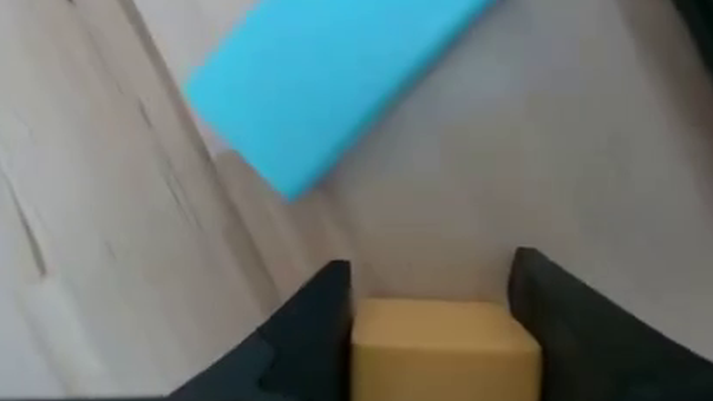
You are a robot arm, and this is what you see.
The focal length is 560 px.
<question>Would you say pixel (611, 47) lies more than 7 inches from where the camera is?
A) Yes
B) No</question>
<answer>B</answer>
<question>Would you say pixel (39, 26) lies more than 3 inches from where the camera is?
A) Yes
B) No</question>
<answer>A</answer>
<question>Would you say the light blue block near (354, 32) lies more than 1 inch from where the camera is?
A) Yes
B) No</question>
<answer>A</answer>
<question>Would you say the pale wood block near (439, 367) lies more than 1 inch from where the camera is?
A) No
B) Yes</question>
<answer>B</answer>
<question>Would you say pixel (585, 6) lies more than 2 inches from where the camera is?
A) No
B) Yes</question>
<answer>B</answer>
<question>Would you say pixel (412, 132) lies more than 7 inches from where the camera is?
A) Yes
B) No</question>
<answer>B</answer>
